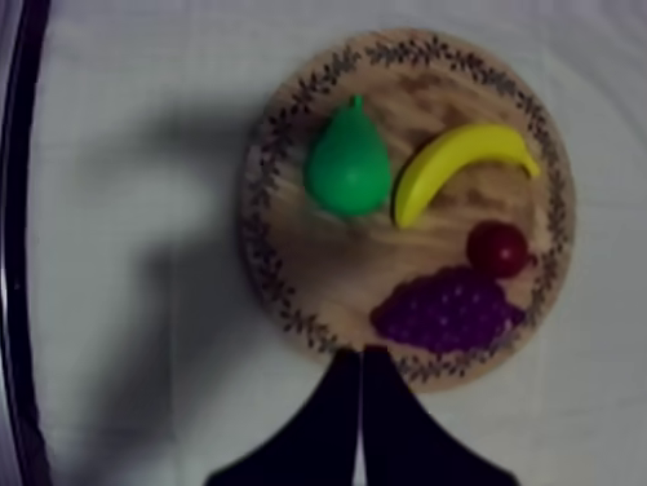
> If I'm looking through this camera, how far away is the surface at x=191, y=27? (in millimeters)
366 millimeters.
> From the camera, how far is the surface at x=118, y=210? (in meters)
0.362 meters.
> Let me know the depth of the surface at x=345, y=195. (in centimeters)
35.1 centimeters.
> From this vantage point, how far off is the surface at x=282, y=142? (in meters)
0.379 meters.
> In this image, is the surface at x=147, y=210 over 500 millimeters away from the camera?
No.
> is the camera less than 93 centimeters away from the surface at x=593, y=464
Yes.
